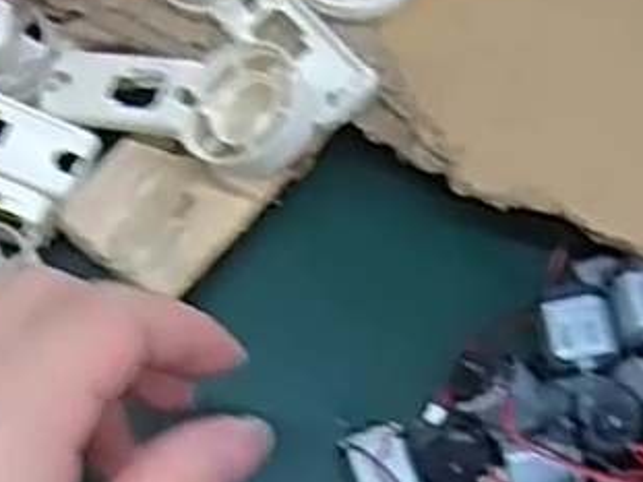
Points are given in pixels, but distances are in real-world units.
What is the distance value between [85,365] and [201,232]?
120mm

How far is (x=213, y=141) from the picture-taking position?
364mm

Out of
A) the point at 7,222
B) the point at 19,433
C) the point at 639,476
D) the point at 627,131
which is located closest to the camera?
the point at 19,433

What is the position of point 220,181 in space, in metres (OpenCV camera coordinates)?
(-0.031, -0.018, 0.376)

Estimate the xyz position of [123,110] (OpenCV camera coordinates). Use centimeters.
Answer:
(-6.1, -4.0, 37.7)

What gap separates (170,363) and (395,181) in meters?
0.127

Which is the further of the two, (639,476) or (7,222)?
(7,222)

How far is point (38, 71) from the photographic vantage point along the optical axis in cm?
39.7

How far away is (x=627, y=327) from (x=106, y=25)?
194 millimetres

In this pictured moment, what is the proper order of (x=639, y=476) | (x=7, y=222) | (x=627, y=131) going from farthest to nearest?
(x=627, y=131), (x=7, y=222), (x=639, y=476)

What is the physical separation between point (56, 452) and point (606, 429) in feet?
0.457

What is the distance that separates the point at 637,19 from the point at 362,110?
121 mm

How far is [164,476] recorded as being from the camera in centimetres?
26.6

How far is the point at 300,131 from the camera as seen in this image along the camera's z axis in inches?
14.14

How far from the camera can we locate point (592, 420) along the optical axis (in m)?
0.308

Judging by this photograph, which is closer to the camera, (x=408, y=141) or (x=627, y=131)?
(x=408, y=141)

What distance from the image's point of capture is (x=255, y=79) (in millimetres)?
370

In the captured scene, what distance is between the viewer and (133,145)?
0.383 m

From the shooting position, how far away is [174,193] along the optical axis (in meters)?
0.376

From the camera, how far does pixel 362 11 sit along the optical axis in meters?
0.382

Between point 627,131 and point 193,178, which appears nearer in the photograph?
point 193,178

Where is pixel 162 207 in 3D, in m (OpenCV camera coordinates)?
(-0.049, -0.010, 0.373)

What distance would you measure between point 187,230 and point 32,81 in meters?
0.076
